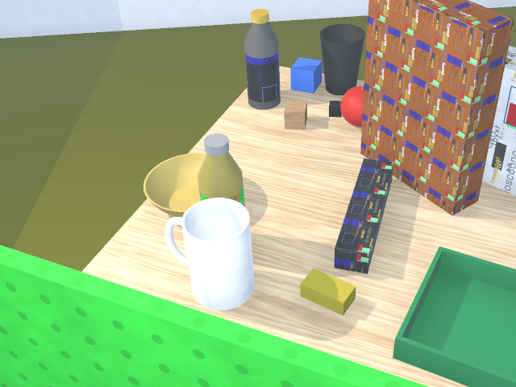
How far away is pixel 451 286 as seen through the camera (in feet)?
2.784

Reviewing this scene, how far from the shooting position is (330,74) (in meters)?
1.201

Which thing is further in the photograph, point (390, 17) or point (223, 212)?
point (390, 17)

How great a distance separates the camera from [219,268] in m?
0.796

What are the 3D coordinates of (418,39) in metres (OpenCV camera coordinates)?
(0.206, -0.198, 0.873)

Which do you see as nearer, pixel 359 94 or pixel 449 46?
pixel 449 46

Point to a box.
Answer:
(364,217)

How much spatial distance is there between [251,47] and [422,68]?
1.118ft

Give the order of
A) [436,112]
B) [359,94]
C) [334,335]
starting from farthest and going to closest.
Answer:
[359,94] → [436,112] → [334,335]

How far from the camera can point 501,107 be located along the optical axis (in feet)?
3.039

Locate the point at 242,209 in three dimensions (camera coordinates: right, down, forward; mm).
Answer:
(-19, 19, 817)

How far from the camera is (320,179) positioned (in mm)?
1036

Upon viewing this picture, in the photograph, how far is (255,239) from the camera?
3.082 ft

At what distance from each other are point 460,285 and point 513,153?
22.2cm

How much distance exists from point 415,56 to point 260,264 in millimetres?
341

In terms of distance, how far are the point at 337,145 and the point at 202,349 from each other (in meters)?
0.594

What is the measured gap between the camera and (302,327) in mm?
814

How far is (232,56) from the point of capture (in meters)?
3.172
